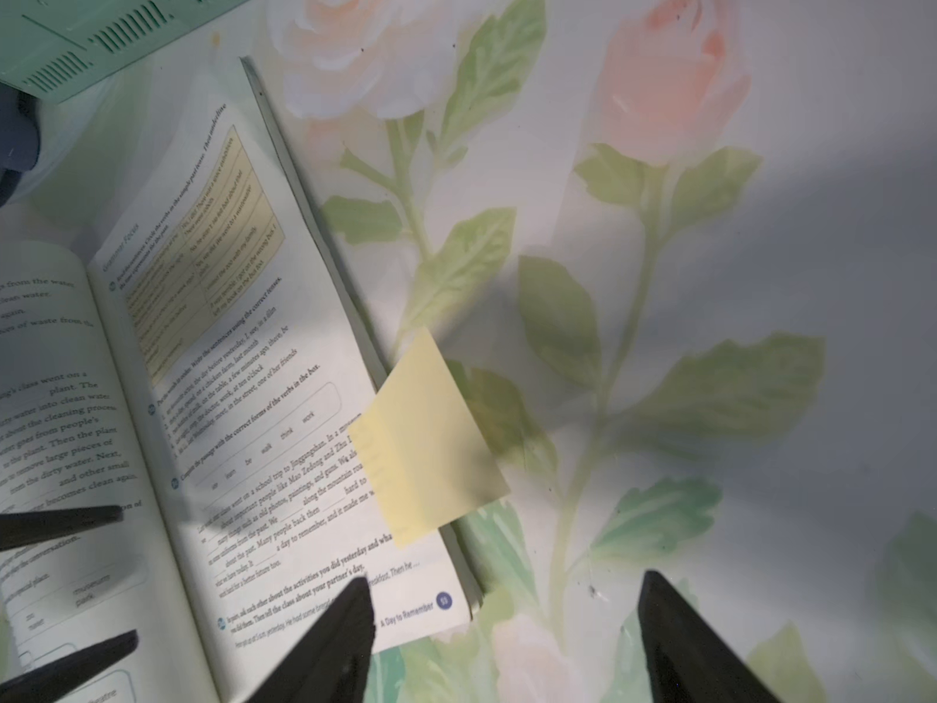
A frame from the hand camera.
which closer to hand, the textbook page at (46, 430) or the pale yellow sticky note at (433, 472): The pale yellow sticky note.
